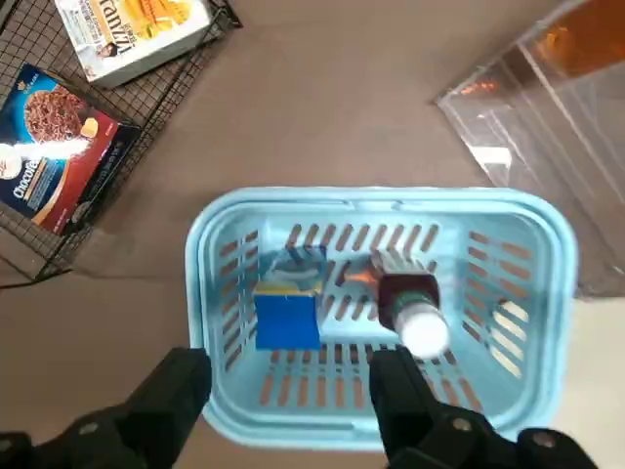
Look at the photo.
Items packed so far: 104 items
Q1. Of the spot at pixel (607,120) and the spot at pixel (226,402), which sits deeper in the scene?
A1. The spot at pixel (607,120)

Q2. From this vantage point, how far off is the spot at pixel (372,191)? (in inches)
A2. 11.9 inches

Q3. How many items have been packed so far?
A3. So far, 104 items have been packed.

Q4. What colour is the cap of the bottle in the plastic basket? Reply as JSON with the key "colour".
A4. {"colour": "white"}

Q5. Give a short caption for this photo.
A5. Robot gripper over a basket of groceries

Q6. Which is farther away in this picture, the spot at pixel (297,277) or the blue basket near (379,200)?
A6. The spot at pixel (297,277)

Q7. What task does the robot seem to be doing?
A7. Sorting or packing grocery items

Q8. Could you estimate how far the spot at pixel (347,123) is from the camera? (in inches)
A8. 18.3 inches

